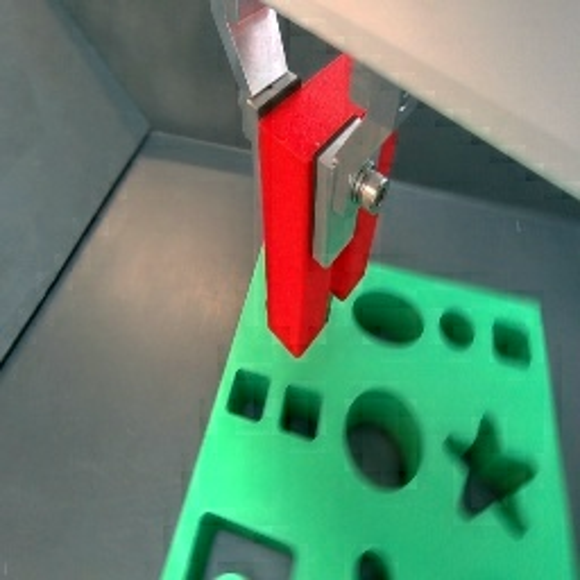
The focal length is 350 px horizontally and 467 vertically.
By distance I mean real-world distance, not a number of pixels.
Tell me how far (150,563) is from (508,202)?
43.5 centimetres

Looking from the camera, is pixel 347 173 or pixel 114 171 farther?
pixel 114 171

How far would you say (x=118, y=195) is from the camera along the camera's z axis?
1.410 ft

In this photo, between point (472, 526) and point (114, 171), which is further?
point (114, 171)

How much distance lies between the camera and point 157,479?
0.924 ft

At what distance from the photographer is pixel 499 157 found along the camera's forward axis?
1.200ft

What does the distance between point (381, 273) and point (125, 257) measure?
271 millimetres

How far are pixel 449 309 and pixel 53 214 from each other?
1.331 ft

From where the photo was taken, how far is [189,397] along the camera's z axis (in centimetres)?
31.1

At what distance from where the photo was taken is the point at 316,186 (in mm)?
124

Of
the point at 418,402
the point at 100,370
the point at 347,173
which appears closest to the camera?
the point at 347,173

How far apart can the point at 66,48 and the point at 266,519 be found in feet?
1.52

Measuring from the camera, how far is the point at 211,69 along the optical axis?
0.41m

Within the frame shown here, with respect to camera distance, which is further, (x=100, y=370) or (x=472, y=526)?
(x=100, y=370)

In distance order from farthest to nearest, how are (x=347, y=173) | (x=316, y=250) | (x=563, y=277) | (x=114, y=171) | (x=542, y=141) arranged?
(x=114, y=171) → (x=563, y=277) → (x=316, y=250) → (x=347, y=173) → (x=542, y=141)

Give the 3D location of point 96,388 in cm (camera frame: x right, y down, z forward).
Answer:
(-17.0, 6.7, 31.8)

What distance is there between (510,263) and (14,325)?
19.71 inches

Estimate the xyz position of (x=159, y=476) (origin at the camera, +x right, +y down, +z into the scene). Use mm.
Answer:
(-100, 113, 282)

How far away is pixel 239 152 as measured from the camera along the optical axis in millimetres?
457

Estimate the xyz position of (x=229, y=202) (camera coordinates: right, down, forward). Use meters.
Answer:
(-0.063, -0.077, 0.417)

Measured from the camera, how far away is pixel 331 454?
0.776 ft

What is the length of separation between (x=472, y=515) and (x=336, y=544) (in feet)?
0.38

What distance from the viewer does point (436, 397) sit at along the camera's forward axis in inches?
9.87
